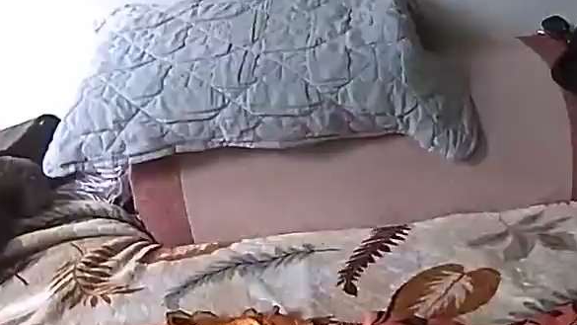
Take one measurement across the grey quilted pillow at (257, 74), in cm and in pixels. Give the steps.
True span ≈ 57.9 cm
Edge pixels: (84, 82), (450, 67)
Apparent span = √((450 − 84)² + (82 − 67)²) = 366 px
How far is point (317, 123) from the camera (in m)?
0.867
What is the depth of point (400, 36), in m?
0.896
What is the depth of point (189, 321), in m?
0.712
